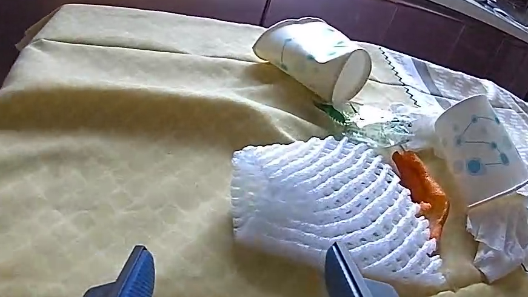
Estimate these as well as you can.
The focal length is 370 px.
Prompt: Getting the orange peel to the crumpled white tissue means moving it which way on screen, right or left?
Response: Right

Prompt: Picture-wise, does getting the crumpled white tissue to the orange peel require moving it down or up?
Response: Up

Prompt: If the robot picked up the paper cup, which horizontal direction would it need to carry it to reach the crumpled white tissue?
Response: Right

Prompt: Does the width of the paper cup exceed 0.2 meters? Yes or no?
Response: No

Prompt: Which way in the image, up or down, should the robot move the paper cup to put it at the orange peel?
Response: Down

